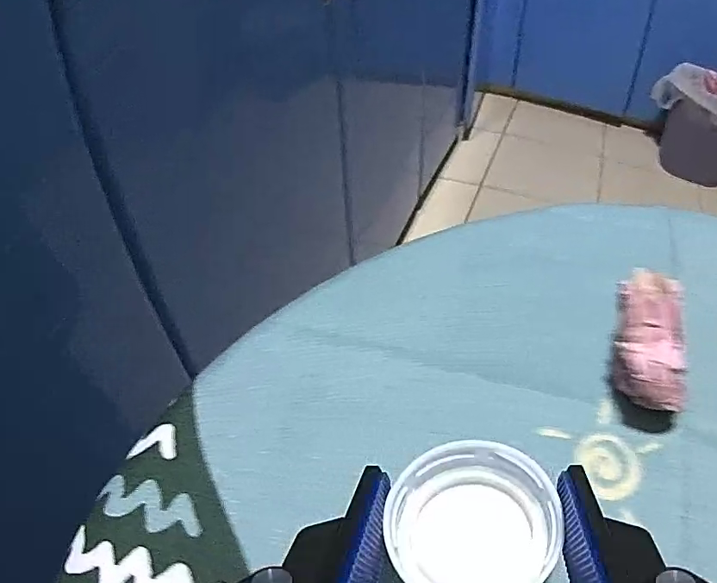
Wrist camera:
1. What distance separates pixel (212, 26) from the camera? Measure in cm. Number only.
37.6
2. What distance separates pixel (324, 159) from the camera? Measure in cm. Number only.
65.7
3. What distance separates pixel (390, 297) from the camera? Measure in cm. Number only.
21.0
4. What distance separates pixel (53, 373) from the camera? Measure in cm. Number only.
30.8
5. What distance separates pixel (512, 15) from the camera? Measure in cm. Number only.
143.8
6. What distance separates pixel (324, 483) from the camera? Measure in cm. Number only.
15.8
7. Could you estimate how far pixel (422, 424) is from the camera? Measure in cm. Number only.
16.9
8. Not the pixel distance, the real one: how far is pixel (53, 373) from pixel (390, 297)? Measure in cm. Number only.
24.3
